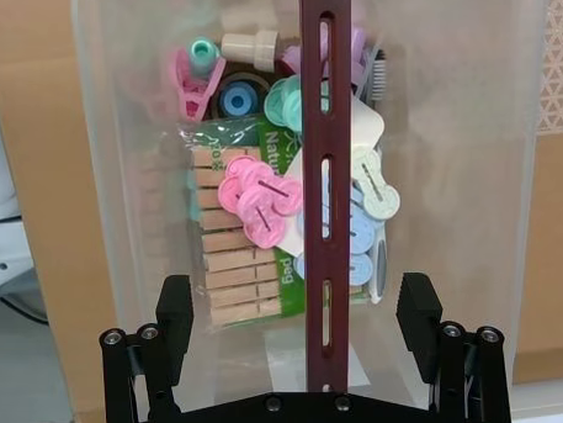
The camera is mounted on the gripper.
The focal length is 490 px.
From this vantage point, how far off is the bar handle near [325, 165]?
20.2 cm
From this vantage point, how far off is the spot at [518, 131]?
21.6 cm
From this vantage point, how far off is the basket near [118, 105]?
20.7 cm
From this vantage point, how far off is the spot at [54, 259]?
37.0 cm
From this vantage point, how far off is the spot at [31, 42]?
33.7 cm
